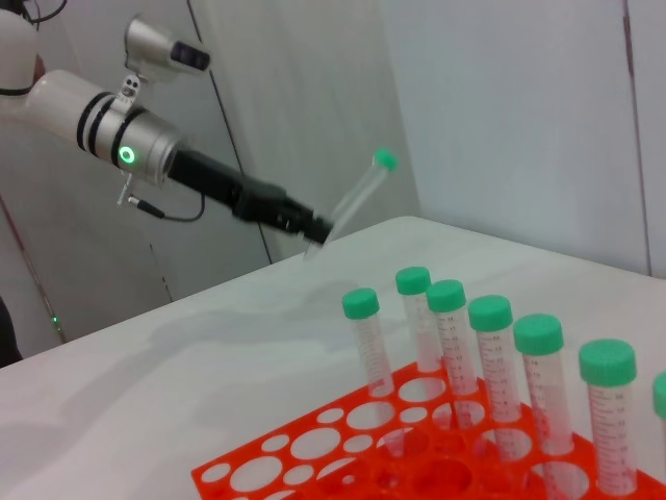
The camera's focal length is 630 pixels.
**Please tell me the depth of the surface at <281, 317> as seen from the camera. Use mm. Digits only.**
722

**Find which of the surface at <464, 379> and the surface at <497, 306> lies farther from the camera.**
surface at <464, 379>

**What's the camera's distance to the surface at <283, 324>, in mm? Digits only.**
703

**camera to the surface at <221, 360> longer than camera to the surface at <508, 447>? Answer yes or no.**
yes

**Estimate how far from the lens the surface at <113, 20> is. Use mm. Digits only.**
1928

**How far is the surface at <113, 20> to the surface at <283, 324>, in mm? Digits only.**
1582

